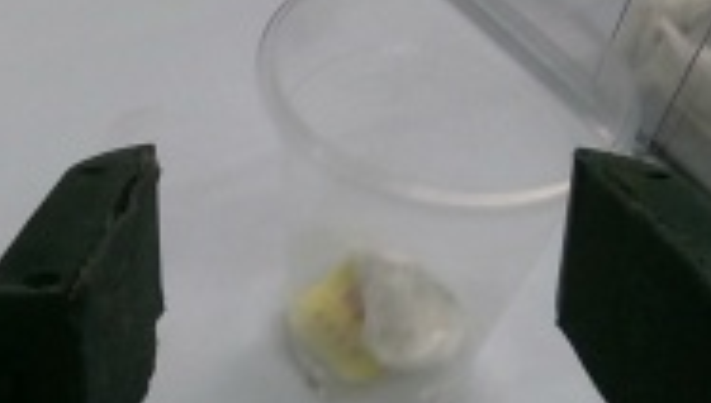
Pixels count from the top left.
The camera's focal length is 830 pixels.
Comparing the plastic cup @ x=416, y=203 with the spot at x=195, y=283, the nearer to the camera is the plastic cup @ x=416, y=203.
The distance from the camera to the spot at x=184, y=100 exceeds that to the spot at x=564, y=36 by 103 mm.
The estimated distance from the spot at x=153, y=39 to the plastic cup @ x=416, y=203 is 193 mm.
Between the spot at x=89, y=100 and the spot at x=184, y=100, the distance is 32 mm.
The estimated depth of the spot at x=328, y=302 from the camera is 174 mm.
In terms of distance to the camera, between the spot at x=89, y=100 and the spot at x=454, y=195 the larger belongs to the spot at x=89, y=100.
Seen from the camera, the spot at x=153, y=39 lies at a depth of 296 mm.
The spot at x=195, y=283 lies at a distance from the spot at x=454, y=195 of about 119 mm.
